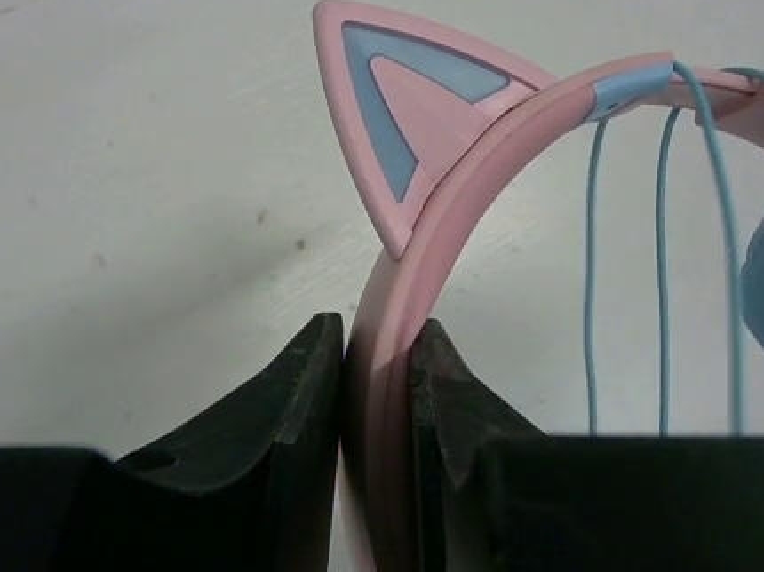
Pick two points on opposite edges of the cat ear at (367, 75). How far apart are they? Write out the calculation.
Real span ~ 3.7 cm
Opposite edges: (315, 30), (461, 157)
Span in the image = sqrt((461 - 315)**2 + (157 - 30)**2) = 194 px
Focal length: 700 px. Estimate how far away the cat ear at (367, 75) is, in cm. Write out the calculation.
Depth = focal length * real span / span in the image = 700 * 3.7 / 194 = 13.4 cm
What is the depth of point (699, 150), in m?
0.466
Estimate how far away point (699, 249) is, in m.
0.457
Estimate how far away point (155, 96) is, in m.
0.385
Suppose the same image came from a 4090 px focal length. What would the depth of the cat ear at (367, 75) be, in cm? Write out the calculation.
Depth = focal length * real span / span in the image = 4090 * 3.7 / 194 = 78.0 cm
